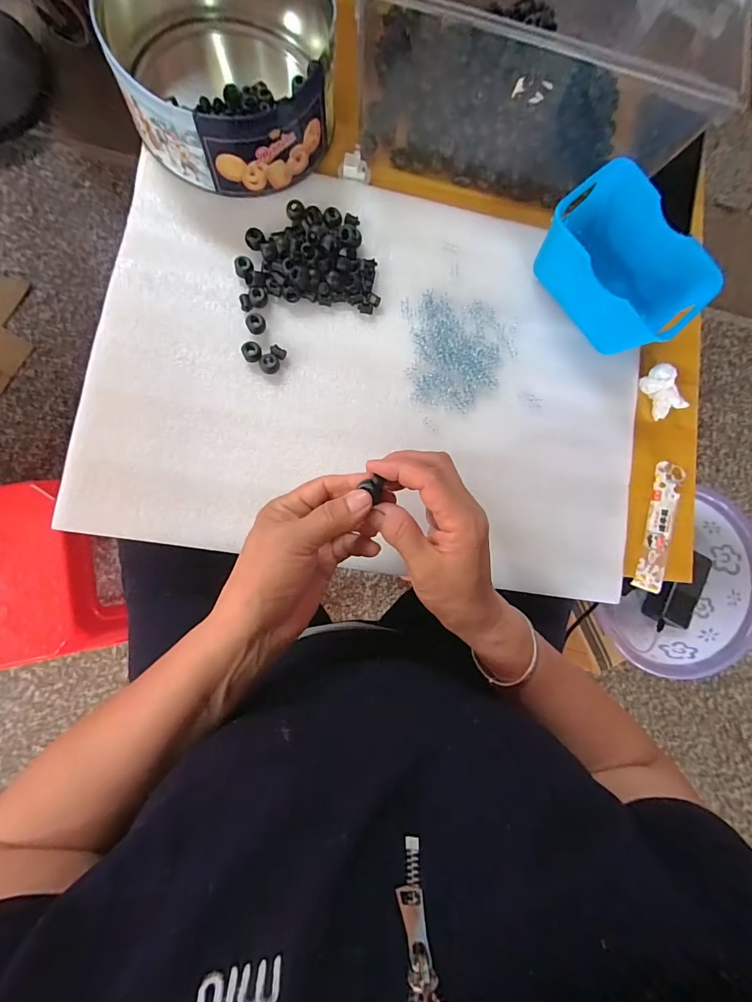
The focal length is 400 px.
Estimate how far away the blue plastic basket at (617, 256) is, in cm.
38.6
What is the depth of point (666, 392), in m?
0.408
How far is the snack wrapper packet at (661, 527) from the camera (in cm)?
41.1
